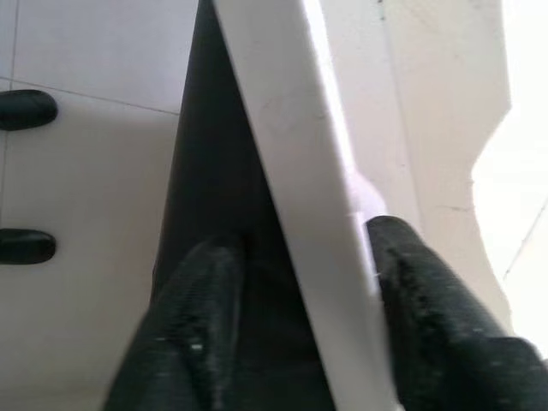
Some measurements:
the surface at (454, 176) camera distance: 20.2 cm
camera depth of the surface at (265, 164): 8.0 cm
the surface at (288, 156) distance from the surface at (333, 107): 1.4 cm
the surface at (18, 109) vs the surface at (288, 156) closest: the surface at (288, 156)
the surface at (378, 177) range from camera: 19.4 cm
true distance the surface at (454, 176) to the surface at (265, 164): 16.2 cm
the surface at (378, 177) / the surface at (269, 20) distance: 13.7 cm
